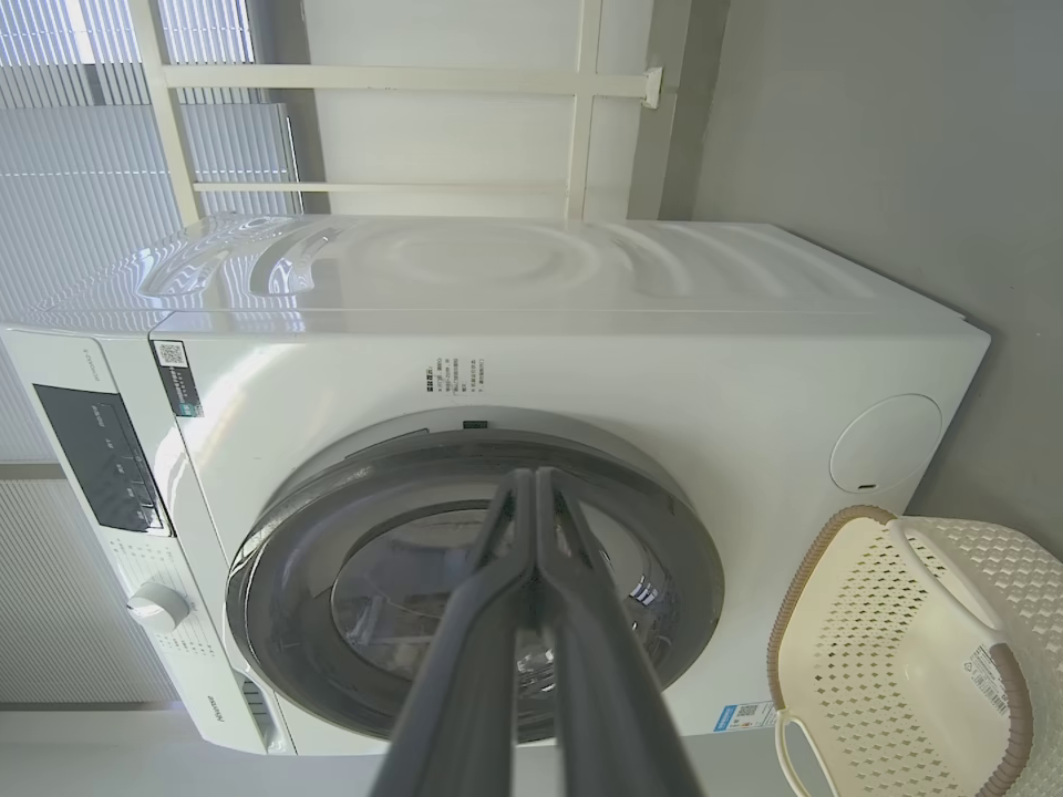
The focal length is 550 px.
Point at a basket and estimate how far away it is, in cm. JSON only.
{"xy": [963, 671], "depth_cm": 47.2}
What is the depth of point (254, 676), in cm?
58.7
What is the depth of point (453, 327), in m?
0.39
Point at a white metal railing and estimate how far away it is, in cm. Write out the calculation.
Location: (579, 84)
Opposite edges: (153, 112), (591, 112)
Span in pixels = 591 - 153 = 438 px
Physical span: about 68.8 cm
Distance from the camera = focal length * physical span / span in pixels = 550 * 68.8 / 438 = 86.4 cm
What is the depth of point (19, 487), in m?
1.23
